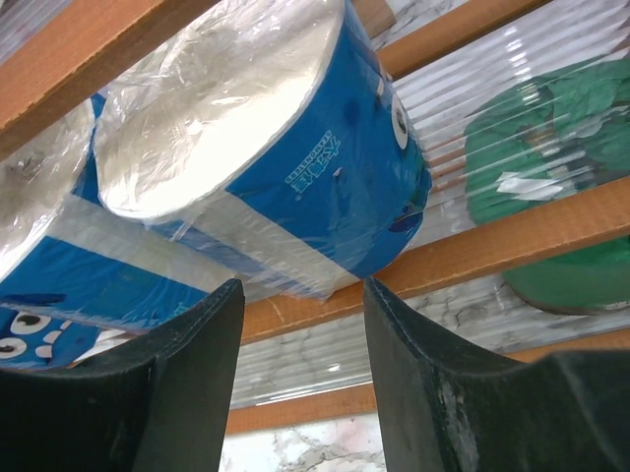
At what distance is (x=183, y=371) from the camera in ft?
0.273

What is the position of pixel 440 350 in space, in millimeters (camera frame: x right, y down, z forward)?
(25, 23, 79)

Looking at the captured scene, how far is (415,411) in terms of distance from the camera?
6.5cm

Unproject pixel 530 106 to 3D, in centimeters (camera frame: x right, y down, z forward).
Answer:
(10.3, -6.4, 18.6)

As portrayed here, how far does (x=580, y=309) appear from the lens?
0.235m

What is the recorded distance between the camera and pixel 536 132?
0.603 feet

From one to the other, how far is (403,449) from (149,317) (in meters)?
0.163

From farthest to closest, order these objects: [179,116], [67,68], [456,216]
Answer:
[456,216] > [179,116] > [67,68]

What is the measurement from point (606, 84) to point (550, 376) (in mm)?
188

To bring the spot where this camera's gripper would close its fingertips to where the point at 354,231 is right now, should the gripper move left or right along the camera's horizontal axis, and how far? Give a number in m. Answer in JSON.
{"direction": "right", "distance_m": 0.020}

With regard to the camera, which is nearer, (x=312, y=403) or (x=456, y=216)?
(x=456, y=216)

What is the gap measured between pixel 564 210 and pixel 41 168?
0.213 metres

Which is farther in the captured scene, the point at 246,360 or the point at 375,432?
the point at 246,360

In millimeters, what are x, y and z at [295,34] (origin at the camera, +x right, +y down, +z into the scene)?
(-6, -56, 106)

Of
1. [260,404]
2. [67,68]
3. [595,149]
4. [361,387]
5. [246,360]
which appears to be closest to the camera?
[67,68]

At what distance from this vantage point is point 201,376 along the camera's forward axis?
0.095 m

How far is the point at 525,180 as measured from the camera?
184 millimetres

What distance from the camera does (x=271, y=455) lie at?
34.6 centimetres

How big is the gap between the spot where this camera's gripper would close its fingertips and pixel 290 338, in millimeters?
240

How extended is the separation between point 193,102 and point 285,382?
30.2 cm

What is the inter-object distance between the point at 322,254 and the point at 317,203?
0.099ft

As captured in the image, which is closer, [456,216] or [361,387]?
[456,216]

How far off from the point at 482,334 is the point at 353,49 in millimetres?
253

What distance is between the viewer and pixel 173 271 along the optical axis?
0.626ft

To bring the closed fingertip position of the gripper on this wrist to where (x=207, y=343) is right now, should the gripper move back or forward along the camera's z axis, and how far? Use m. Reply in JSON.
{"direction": "back", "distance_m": 0.049}

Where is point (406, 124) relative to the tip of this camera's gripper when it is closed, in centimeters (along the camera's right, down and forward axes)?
(4.1, -6.5, 0.3)

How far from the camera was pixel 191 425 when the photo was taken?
8.8 cm
